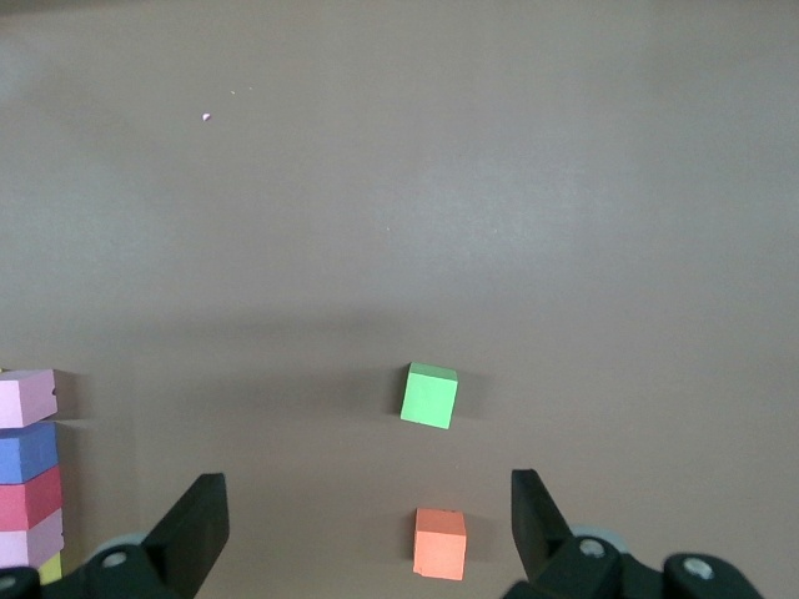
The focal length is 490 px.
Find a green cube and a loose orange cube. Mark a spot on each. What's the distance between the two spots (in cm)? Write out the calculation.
Green cube: at (430, 394), depth ≈ 58.2 cm
Loose orange cube: at (440, 543), depth ≈ 60.0 cm
Gap in the image plane ≈ 19.0 cm
Depth gap = 60.0 − 58.2 = 1.8 cm
Distance = √(gap in the image plane² + depth gap²) = √(19.0² + 1.8²) = 19.1 cm
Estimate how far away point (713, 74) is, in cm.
59.1
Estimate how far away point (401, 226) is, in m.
0.62
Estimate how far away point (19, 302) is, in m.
0.64
